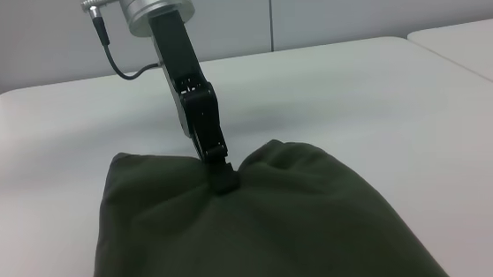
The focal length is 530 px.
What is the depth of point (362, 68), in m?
0.71
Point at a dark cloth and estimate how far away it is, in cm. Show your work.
Location: (303, 222)
Opposite edges: (100, 213), (396, 213)
Span in the image = 396 - 100 = 296 px
True span ≈ 22.1 cm
Depth = focal length × true span / span in the image = 530 × 22.1 / 296 = 39.6 cm
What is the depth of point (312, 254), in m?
0.36
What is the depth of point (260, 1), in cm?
78.5
